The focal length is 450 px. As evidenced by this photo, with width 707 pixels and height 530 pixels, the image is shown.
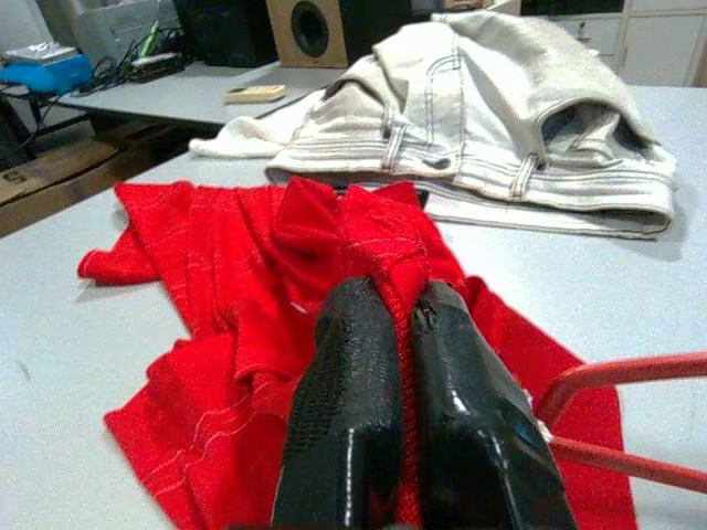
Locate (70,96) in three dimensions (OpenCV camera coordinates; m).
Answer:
(-0.710, -0.411, 1.089)

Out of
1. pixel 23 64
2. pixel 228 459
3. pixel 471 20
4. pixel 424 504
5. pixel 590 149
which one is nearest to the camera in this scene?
pixel 424 504

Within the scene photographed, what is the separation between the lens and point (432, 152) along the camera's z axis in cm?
44.6

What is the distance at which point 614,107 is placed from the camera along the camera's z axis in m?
0.392

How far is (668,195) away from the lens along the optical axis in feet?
1.124

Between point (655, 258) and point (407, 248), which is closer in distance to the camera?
point (407, 248)

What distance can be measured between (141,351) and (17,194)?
977mm

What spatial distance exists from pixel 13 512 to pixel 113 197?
1.362 ft

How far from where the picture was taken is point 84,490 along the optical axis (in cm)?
24.4

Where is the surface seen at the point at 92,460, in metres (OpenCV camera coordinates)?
(-0.155, 0.115, 0.257)

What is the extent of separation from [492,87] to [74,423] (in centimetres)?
45.9

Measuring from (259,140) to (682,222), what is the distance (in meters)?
0.505

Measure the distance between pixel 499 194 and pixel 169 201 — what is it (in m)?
0.345

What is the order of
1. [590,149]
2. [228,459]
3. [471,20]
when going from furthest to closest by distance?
[471,20], [590,149], [228,459]

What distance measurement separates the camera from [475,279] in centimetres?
25.9

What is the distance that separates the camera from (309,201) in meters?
0.347

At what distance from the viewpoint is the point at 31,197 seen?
1018 millimetres

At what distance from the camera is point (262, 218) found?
401 mm

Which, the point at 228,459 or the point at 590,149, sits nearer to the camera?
the point at 228,459

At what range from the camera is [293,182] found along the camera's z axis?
353 mm

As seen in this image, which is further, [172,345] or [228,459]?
[172,345]

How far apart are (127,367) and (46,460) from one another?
0.071 m

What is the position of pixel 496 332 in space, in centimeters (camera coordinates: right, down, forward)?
(7.3, 3.7, 23.8)
